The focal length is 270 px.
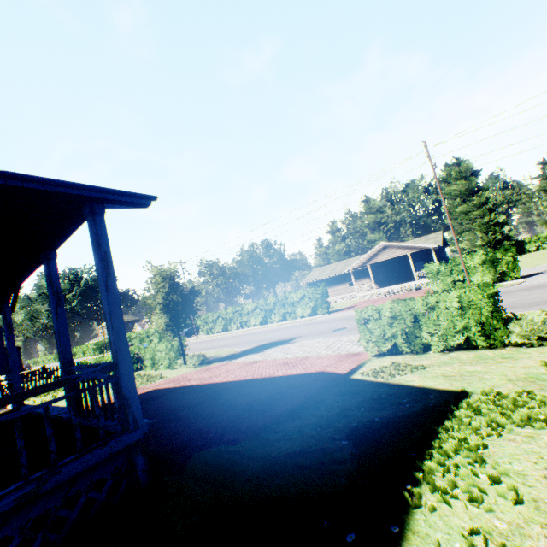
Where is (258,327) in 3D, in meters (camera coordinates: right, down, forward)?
(-1.80, 6.55, 33.00)

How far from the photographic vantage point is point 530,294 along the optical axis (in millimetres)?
14188

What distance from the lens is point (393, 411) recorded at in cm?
495

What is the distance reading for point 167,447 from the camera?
510 cm

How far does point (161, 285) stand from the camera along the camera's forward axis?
1655 cm

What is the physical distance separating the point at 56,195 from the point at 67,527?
3.98m

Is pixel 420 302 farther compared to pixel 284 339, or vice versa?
pixel 284 339

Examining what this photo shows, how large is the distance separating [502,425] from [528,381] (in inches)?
103

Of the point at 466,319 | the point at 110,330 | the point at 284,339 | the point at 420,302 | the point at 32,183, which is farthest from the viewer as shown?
the point at 284,339

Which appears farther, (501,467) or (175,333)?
(175,333)

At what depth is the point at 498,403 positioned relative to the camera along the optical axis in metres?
4.13

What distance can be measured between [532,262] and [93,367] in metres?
42.0

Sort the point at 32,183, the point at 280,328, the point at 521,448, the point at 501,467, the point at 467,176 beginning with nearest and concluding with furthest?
the point at 501,467
the point at 521,448
the point at 32,183
the point at 280,328
the point at 467,176

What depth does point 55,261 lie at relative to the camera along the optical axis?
5754 millimetres

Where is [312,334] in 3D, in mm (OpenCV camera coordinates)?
(2628, 4130, 18484)

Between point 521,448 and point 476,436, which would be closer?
point 521,448

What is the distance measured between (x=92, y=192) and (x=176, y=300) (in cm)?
1322

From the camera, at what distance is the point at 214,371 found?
13609 millimetres

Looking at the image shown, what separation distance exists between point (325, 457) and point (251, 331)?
28288mm

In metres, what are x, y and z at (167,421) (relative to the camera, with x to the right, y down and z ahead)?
(-2.59, 3.63, 6.70)

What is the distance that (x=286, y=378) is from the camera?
9000 millimetres

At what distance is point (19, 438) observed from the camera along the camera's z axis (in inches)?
120

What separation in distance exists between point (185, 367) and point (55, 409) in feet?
34.0
